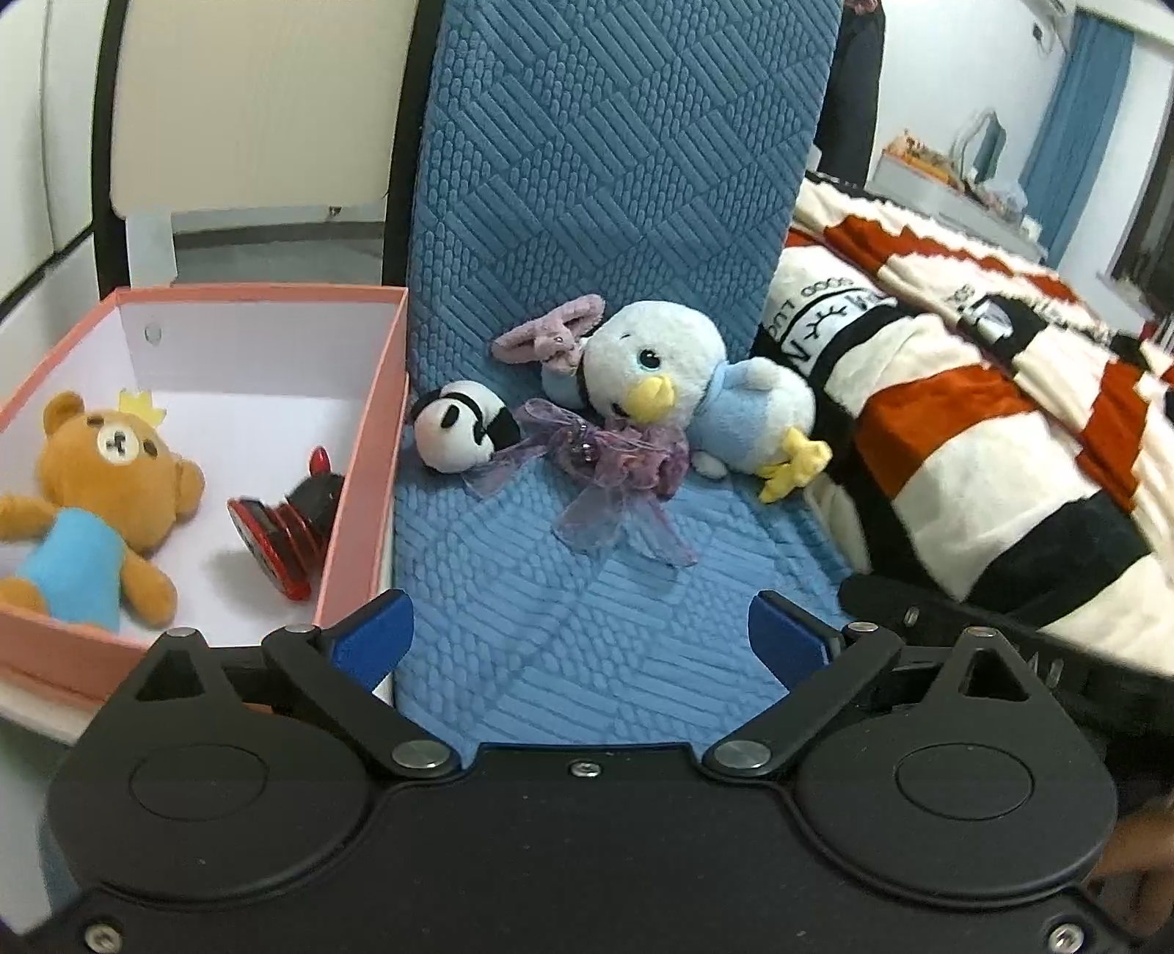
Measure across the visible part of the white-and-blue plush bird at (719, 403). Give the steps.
Real size: about 24.9 cm
Endpoints: (596, 331), (825, 466)
Size in the image = sqrt((825 - 596)^2 + (466 - 331)^2) = 266 px
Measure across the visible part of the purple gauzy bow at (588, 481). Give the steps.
Real size: about 10.4 cm
Endpoints: (574, 550), (600, 428)
Size in the image = sqrt((600 - 574)^2 + (550 - 428)^2) = 125 px
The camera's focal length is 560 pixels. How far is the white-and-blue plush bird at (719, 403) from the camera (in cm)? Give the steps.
Depth = focal length * real size / size in the image = 560 * 24.9 / 266 = 52.4 cm
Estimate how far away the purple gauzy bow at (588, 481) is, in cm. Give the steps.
Depth = focal length * real size / size in the image = 560 * 10.4 / 125 = 46.6 cm
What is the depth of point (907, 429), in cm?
44.0
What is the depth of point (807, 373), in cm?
55.1
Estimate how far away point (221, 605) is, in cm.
31.7
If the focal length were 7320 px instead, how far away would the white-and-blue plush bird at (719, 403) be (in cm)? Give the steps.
Depth = focal length * real size / size in the image = 7320 * 24.9 / 266 = 685.2 cm
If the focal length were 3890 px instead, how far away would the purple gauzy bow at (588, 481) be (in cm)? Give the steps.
Depth = focal length * real size / size in the image = 3890 * 10.4 / 125 = 323.6 cm
